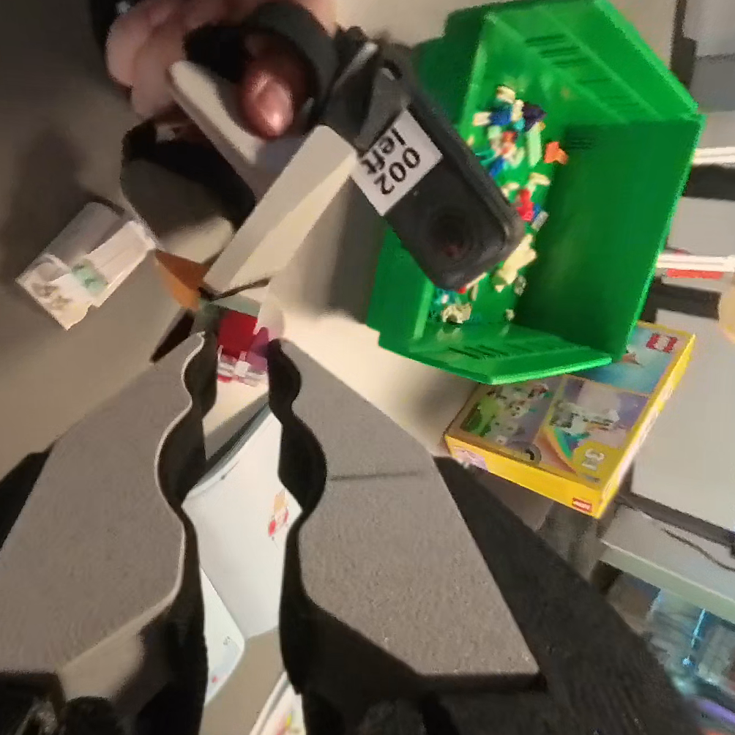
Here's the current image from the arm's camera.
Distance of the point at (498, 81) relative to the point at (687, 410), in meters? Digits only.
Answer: 4.417
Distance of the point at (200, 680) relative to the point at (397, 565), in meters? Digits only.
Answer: 0.376
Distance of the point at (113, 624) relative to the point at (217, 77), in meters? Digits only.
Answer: 0.162
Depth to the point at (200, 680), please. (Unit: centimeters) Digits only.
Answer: 38.0
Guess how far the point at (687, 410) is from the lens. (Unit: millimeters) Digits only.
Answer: 4425
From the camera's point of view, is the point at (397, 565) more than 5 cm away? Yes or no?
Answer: yes
